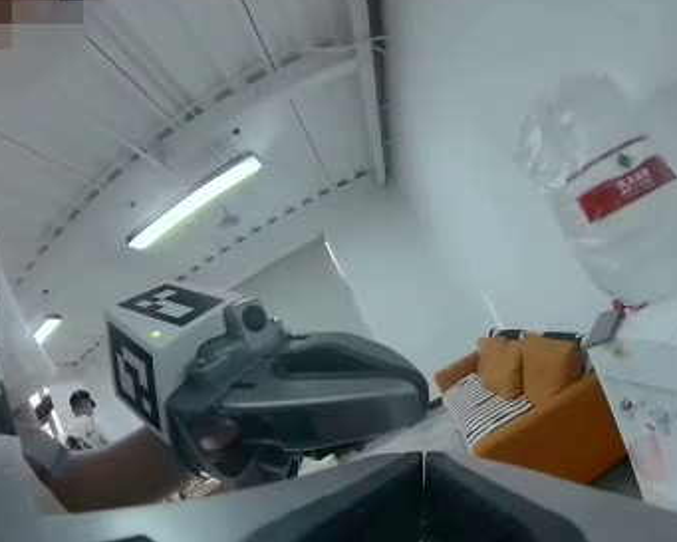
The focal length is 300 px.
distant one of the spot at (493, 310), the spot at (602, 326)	the spot at (493, 310)
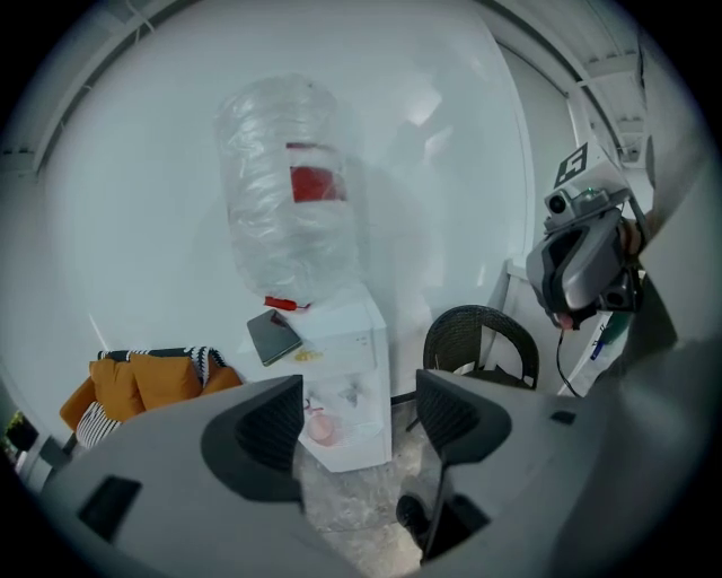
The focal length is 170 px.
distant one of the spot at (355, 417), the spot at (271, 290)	the spot at (355, 417)
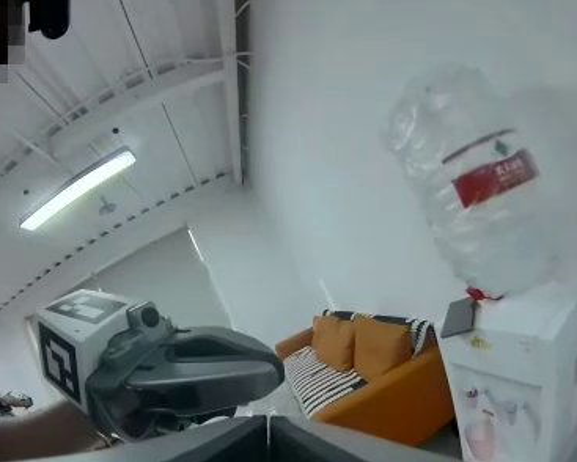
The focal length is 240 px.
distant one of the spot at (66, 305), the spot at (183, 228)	the spot at (183, 228)
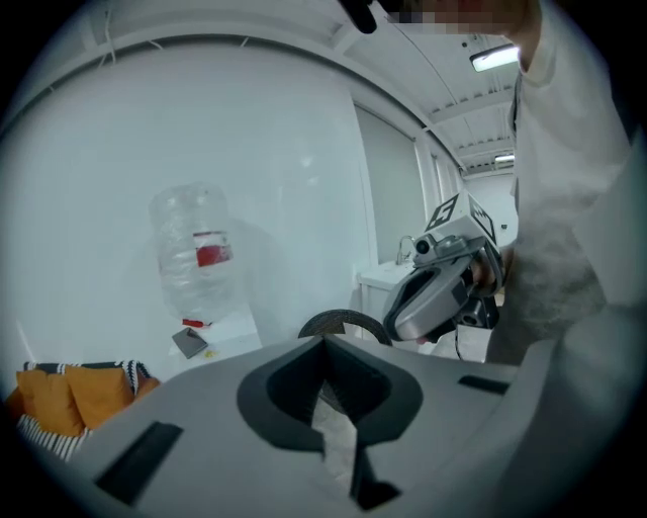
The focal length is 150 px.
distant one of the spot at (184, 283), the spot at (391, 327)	the spot at (184, 283)
